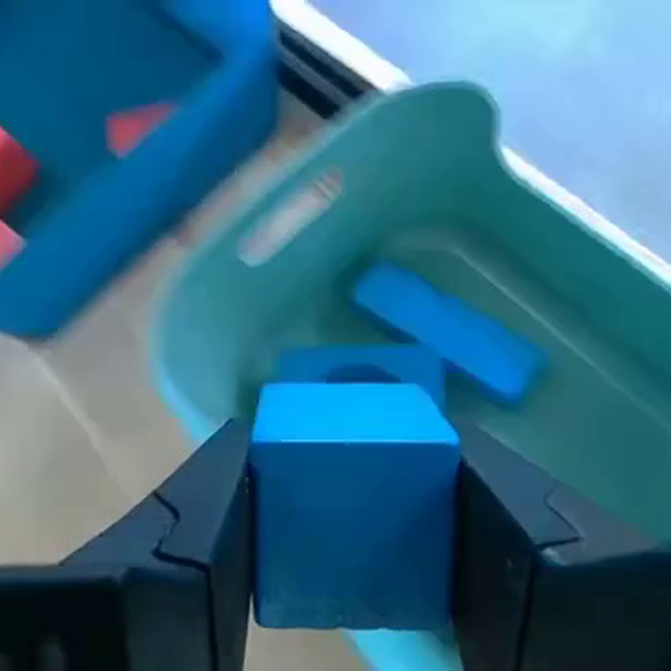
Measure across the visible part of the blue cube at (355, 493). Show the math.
Real size ~ 4.1 cm
Opposite edges: (355, 384), (355, 627)
Apparent size = 627 - 384 = 243 px
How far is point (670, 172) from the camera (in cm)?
117.9
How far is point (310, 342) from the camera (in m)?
0.261
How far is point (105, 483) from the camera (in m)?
0.261
